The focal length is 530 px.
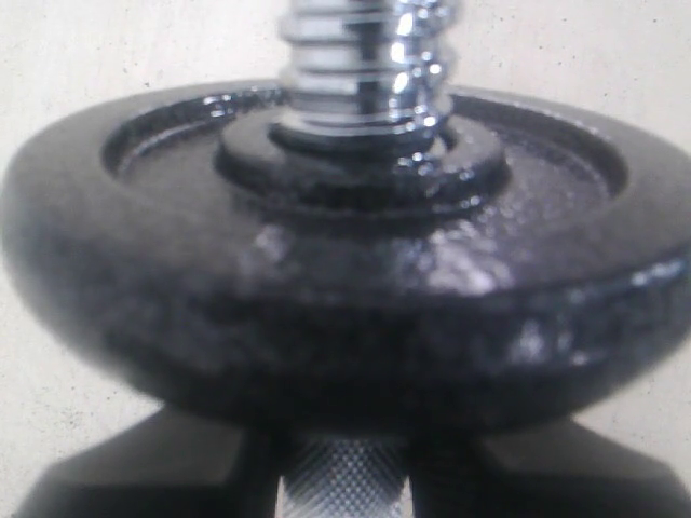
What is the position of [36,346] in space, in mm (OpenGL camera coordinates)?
(-135, -49, -236)

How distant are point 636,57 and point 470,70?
0.073 meters

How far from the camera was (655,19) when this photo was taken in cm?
24.3

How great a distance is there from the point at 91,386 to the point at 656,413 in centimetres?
23.5

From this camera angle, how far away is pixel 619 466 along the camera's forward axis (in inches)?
2.39

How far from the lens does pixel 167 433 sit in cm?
7.2

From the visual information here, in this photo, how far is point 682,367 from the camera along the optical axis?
21.6 centimetres

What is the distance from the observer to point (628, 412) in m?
0.216

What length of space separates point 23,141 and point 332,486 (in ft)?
0.778

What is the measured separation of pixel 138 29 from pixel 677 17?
0.250m

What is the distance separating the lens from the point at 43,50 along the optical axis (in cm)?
26.1

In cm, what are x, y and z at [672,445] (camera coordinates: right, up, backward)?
(13.1, -8.4, -21.3)

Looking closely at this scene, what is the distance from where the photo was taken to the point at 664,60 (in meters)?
0.239

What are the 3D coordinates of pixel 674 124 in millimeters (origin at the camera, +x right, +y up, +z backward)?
(144, 48, -234)

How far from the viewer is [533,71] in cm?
24.2

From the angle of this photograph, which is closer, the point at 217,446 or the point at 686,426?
the point at 217,446

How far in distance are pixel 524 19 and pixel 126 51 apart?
188mm

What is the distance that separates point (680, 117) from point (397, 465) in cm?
21.7

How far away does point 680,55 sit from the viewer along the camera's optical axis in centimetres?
23.9

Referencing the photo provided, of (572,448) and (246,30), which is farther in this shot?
(246,30)
